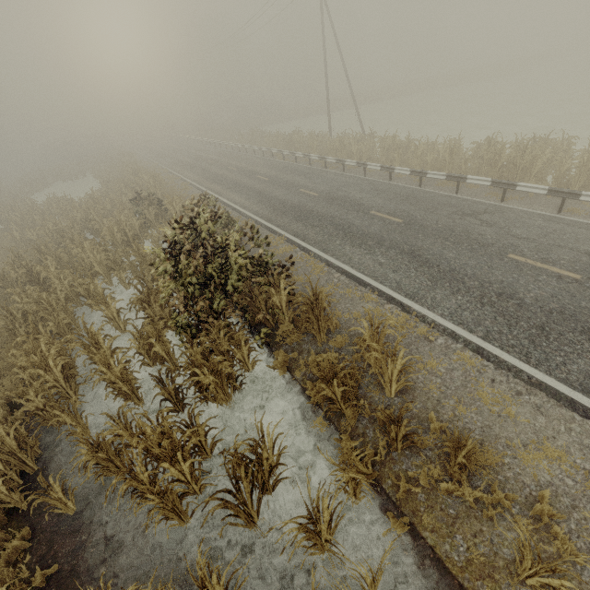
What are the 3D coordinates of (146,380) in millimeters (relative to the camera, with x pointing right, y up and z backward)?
(-4203, -2407, -8328)

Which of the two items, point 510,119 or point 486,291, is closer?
point 486,291

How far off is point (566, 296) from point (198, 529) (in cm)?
957

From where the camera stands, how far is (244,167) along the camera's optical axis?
24891 millimetres

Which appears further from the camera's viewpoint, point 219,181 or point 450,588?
point 219,181

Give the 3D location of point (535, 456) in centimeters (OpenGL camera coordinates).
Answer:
(396, -267, -486)

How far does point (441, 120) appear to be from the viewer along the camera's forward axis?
3100 centimetres

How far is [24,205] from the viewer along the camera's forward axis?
77.5 feet

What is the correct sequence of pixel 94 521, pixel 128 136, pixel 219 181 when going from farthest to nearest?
pixel 128 136, pixel 219 181, pixel 94 521

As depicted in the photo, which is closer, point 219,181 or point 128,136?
point 219,181

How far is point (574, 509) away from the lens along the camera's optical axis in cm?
432

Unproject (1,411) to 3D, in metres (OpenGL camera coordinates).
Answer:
(-7.59, -3.02, -7.63)

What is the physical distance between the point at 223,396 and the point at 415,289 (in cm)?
602

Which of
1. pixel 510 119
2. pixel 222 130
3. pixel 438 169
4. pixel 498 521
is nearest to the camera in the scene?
pixel 498 521

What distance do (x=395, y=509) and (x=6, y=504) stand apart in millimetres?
7111

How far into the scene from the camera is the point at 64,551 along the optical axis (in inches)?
205

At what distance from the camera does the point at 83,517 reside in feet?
18.5

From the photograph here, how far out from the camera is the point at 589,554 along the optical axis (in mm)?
3939

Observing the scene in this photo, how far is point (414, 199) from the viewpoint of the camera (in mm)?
13617
